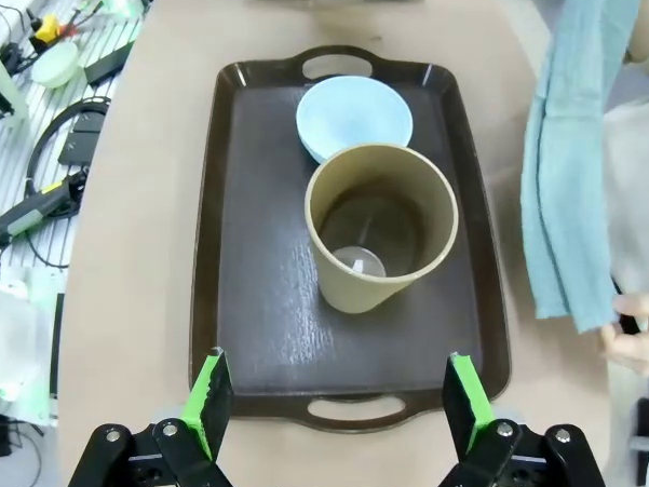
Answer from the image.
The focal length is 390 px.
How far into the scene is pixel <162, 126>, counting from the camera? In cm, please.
~42.8cm
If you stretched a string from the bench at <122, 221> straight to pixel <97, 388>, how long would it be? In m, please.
~0.176m
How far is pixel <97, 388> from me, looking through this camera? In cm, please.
~32.4cm
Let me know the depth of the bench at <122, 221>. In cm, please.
~38.5cm
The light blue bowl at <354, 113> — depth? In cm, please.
~37.2cm
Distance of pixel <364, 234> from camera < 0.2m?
no
